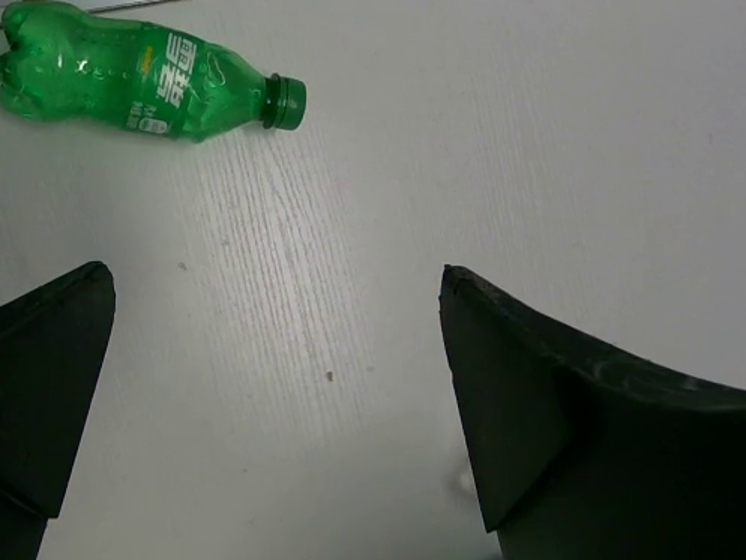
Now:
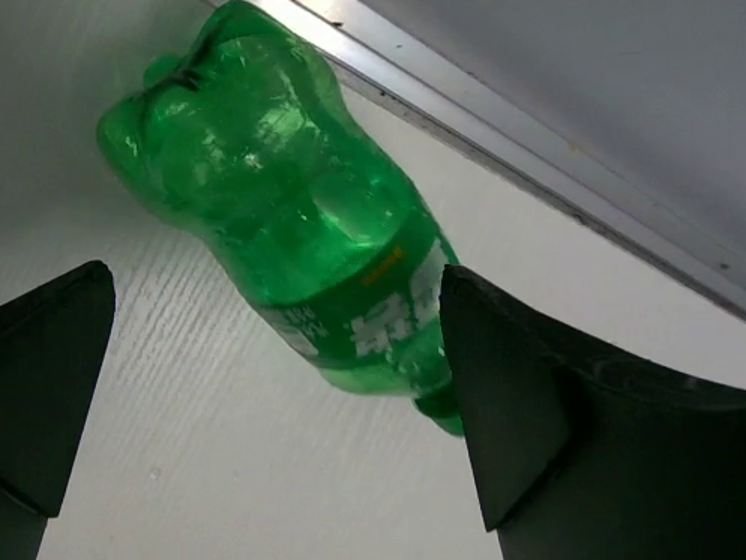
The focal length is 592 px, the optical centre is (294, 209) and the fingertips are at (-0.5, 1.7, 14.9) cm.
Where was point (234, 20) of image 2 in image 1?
[14, 17]
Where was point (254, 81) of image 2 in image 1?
[41, 33]
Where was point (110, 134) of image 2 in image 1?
[10, 105]
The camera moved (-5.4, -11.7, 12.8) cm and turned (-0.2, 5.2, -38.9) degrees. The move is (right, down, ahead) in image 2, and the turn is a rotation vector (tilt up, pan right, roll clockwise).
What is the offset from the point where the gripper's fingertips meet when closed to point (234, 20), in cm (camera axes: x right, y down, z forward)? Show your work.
Same point in image 1: (14, 17)
Lens distortion: small
Corrected for the turn = (14, 17) rotated by (0.2, -5.2, 38.9) degrees = (143, -148)
Parallax in y = -148 - 20 = -168 px
Pixels from centre = -148 - 209 = -357 px
Depth = (focal length * move down - pixels from centre * move ahead) / parallax = (592 * (-11.7) - (-357) * 12.8) / (-168) = (-6926.4 - (-4569.6)) / (-168) = -2356.8 / (-168) = 14.0 cm
Right of the camera = (x - centre x) * depth / focal length = (234 - 294) * 14.0 / 592 = -1.4 cm
Down from the camera = (y - centre y) * depth / focal length = (20 - 209) * 14.0 / 592 = -4.5 cm
Offset = (right, down, depth) - fingertips = (-1.4, -4.5, 14.0) - (-0.5, 1.7, 14.9) = (-0.9, -6.2, -0.9) cm
Is that point where the fingertips would close? no
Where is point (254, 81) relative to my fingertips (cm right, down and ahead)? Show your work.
Same point in image 1: (41, 33)
Lens distortion: small
Corrected for the turn = (41, 33) rotated by (0.2, -5.2, 38.9) degrees = (155, -117)
Parallax in y = -117 - 81 = -198 px
Pixels from centre = -117 - 209 = -326 px
Depth = (focal length * move down - pixels from centre * move ahead) / parallax = (592 * (-11.7) - (-326) * 12.8) / (-198) = (-6926.4 - (-4172.8)) / (-198) = -2753.6 / (-198) = 13.9 cm
Right of the camera = (x - centre x) * depth / focal length = (254 - 294) * 13.9 / 592 = -0.9 cm
Down from the camera = (y - centre y) * depth / focal length = (81 - 209) * 13.9 / 592 = -3.0 cm
Offset = (right, down, depth) - fingertips = (-0.9, -3.0, 13.9) - (-0.5, 1.7, 14.9) = (-0.4, -4.7, -1.0) cm
Is that point where the fingertips would close? no
